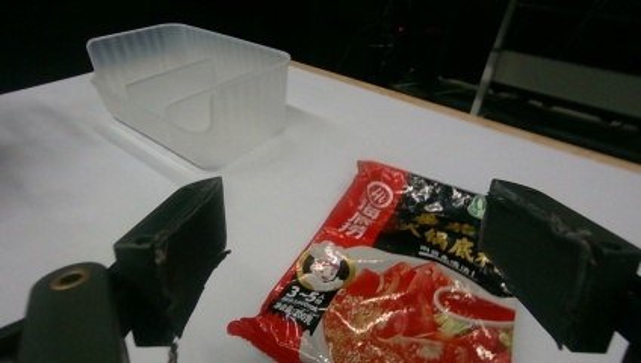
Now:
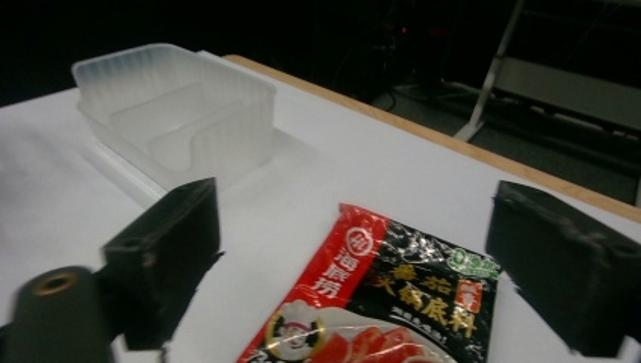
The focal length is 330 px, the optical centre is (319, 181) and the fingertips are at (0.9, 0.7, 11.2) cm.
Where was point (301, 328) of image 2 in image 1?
[331, 265]
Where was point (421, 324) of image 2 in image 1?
[449, 260]
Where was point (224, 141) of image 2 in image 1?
[242, 103]
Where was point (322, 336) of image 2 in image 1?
[353, 271]
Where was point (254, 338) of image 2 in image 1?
[285, 274]
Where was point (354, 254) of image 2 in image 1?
[375, 205]
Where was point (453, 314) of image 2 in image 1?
[478, 252]
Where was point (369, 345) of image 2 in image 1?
[400, 277]
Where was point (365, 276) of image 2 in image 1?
[388, 221]
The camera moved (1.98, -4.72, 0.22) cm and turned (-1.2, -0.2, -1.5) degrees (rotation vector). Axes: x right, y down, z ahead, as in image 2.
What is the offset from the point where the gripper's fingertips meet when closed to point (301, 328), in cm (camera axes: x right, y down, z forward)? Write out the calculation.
Same point in image 1: (331, 265)
Lens distortion: small
Without the rotation = (331, 265) rotated by (1.2, 0.2, 1.5) degrees = (330, 258)
Disparity in y = 258 - 328 = -70 px
Pixels from centre = 258 - 181 = 77 px
Depth = (focal length × move down - pixels from centre × move ahead) / disparity = (330 × (-4.72) - 77 × 0.22) / (-70) = (-1557.6 - 16.94) / (-70) = -1574.54 / (-70) = 22.5 cm
Right of the camera = (x - centre x) × depth / focal length = (301 - 319) × 22.5 / 330 = -1.2 cm
Down from the camera = (y - centre y) × depth / focal length = (328 - 181) × 22.5 / 330 = 10.0 cm
Offset = (right, down, depth) - fingertips = (-1.2, 10.0, 22.5) - (0.9, 0.7, 11.2) = (-2.1, 9.3, 11.3) cm
Between the fingers? no
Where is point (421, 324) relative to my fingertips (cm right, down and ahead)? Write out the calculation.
Same point in image 1: (449, 260)
Lens distortion: small
Without the rotation = (449, 260) rotated by (1.2, 0.2, 1.5) degrees = (448, 256)
Disparity in y = 256 - 324 = -68 px
Pixels from centre = 256 - 181 = 75 px
Depth = (focal length × move down - pixels from centre × move ahead) / disparity = (330 × (-4.72) - 75 × 0.22) / (-68) = (-1557.6 - 16.5) / (-68) = -1574.1 / (-68) = 23.1 cm
Right of the camera = (x - centre x) × depth / focal length = (421 - 319) × 23.1 / 330 = 7.1 cm
Down from the camera = (y - centre y) × depth / focal length = (324 - 181) × 23.1 / 330 = 10.0 cm
Offset = (right, down, depth) - fingertips = (7.1, 10.0, 23.1) - (0.9, 0.7, 11.2) = (6.2, 9.3, 11.9) cm
Between the fingers? no
